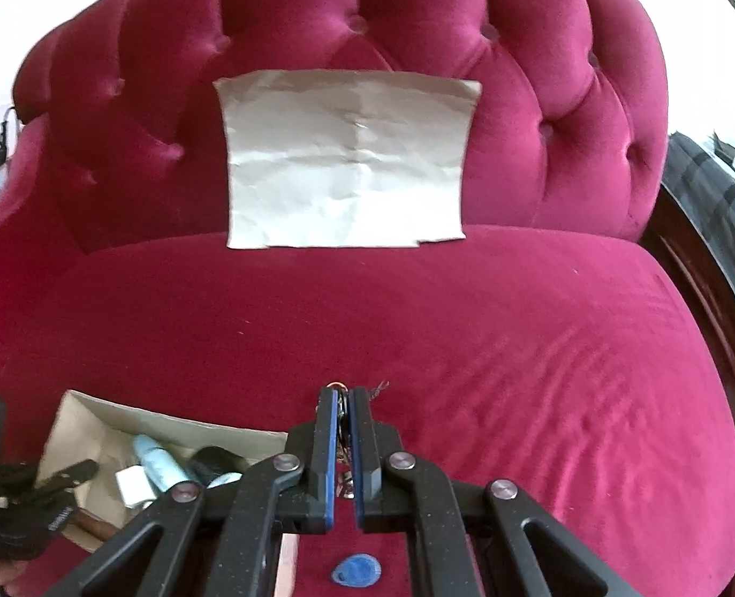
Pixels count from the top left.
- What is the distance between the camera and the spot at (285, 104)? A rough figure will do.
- About 0.33 metres.
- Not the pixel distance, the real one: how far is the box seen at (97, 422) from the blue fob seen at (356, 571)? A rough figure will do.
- The distance is about 0.27 metres.
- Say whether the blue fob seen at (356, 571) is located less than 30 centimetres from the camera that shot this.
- yes
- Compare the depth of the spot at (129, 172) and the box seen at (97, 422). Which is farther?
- The spot at (129, 172), I'd say.
